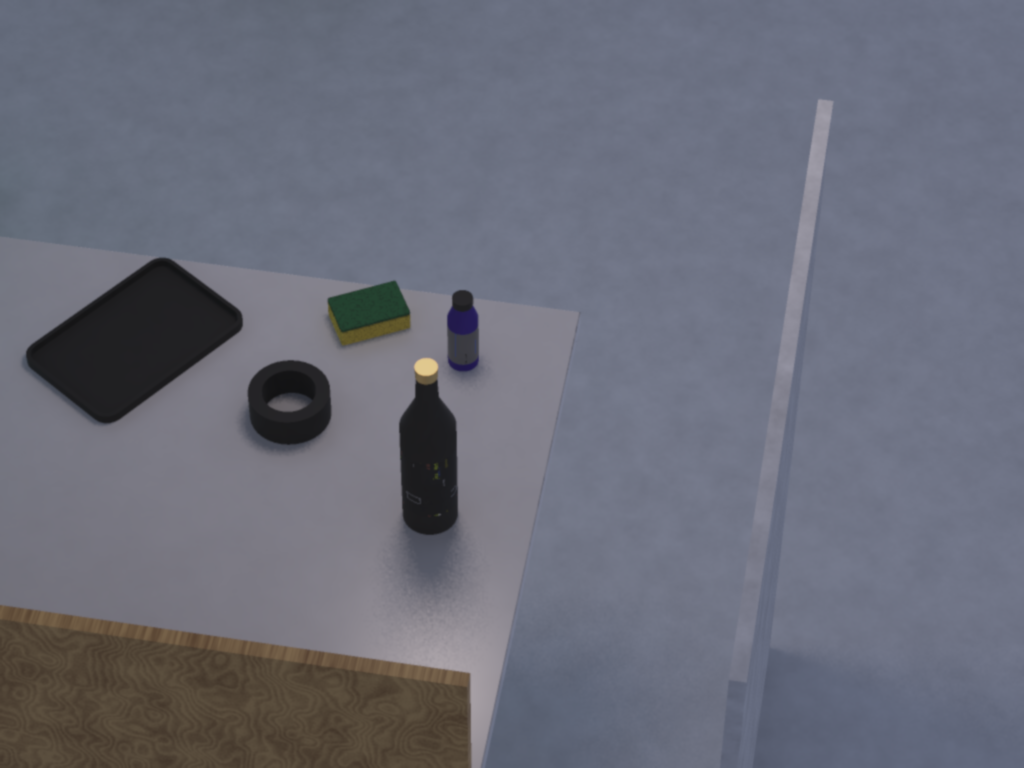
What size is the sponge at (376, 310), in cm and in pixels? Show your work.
True size: about 11.0 cm
Endpoints: (332, 322), (406, 303)
Apparent size = sqrt((406 - 332)^2 + (322 - 303)^2) = 76 px
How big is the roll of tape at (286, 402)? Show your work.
True size: about 11.2 cm
Endpoints: (249, 405), (330, 399)
Apparent size = sqrt((330 - 249)^2 + (405 - 399)^2) = 81 px
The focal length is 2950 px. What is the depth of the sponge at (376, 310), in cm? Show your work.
Distance = focal length * true size / apparent size = 2950 * 11.0 / 76 = 427.0 cm
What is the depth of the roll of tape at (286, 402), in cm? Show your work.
Distance = focal length * true size / apparent size = 2950 * 11.2 / 81 = 407.9 cm
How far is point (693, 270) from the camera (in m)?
5.374
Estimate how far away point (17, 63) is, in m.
5.733
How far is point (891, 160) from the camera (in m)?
5.564
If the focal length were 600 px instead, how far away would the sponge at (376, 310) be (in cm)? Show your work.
Distance = focal length * true size / apparent size = 600 * 11.0 / 76 = 86.8 cm
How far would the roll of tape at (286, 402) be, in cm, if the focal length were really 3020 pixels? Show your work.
Distance = focal length * true size / apparent size = 3020 * 11.2 / 81 = 417.6 cm
